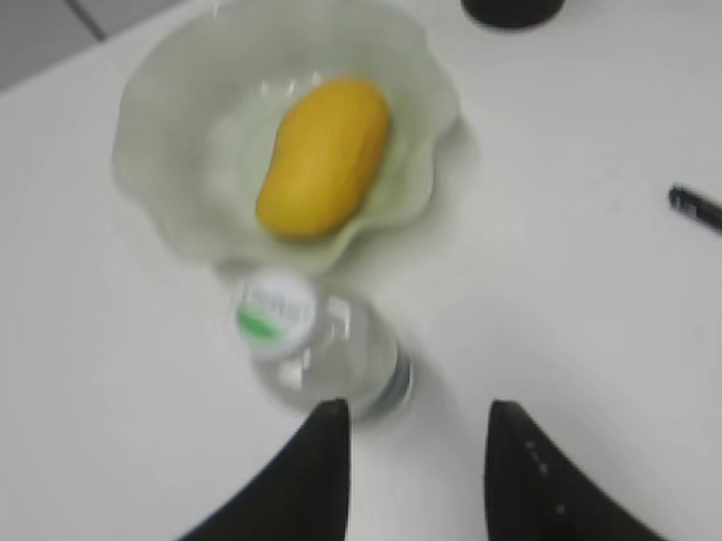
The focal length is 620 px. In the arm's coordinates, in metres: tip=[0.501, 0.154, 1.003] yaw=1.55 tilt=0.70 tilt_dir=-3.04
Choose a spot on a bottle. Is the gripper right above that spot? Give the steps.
Bottle: pixel (320, 346)
Going straight down, the gripper lands at: (453, 482)
Error right in the picture ≈ -0.043 m
Error up in the picture ≈ 0.044 m
Picture right, in the arm's axes = (cos(yaw), sin(yaw)) = (cos(1.55), sin(1.55)) = (0.021, 1.000)
Picture up, in the arm's axes = (-sin(yaw), cos(yaw)) = (-1.000, 0.021)
Move = error right × picture right + error up × picture up = -0.043 × (0.021, 1.000) + 0.044 × (-1.000, 0.021) = (-0.045, -0.042) m
New position = tip + move = (0.501, 0.154) + (-0.045, -0.042) = (0.456, 0.112) m
Length of the move = √((-0.045)² + (-0.042)²) = 0.062 m
Lined up (within 0.02 m)? 0.062 ≥ 0.02, so no
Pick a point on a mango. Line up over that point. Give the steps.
Mango: pixel (332, 135)
Going straight down, the gripper lands at: (453, 482)
Error right in the picture ≈ -0.067 m
Error up in the picture ≈ 0.192 m
Picture right, in the arm's axes = (cos(yaw), sin(yaw)) = (cos(1.55), sin(1.55)) = (0.021, 1.000)
Picture up, in the arm's axes = (-sin(yaw), cos(yaw)) = (-1.000, 0.021)
Move = error right × picture right + error up × picture up = -0.067 × (0.021, 1.000) + 0.192 × (-1.000, 0.021) = (-0.193, -0.063) m
New position = tip + move = (0.501, 0.154) + (-0.193, -0.063) = (0.308, 0.091) m
Length of the move = √((-0.193)² + (-0.063)²) = 0.203 m
Lined up to begin with (within 0.02 m)? 0.203 ≥ 0.02, so no
